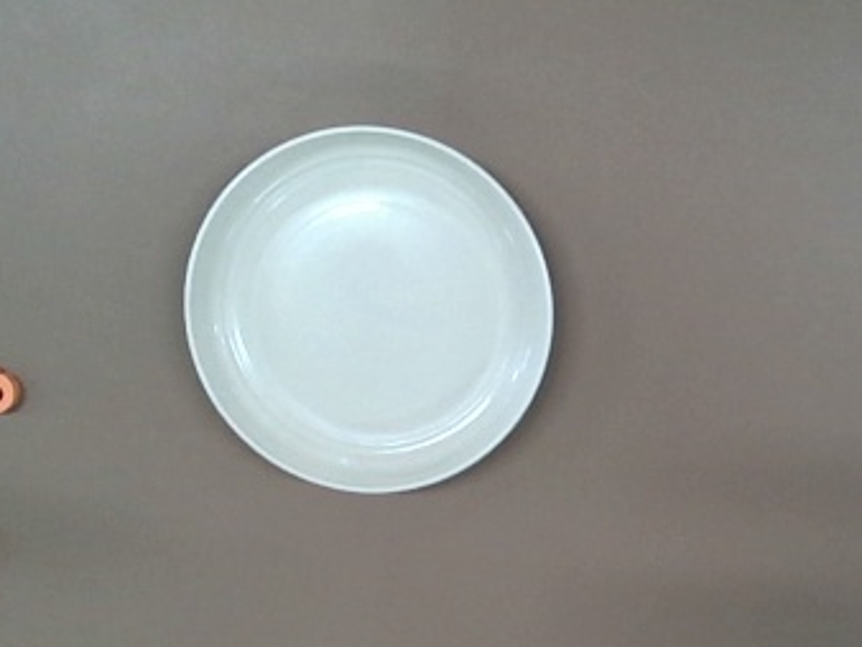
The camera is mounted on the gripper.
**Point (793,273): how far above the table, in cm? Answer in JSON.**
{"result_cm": 0.0}

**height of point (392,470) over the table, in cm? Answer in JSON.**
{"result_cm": 1.5}

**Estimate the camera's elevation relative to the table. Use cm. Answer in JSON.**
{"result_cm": 56.0}

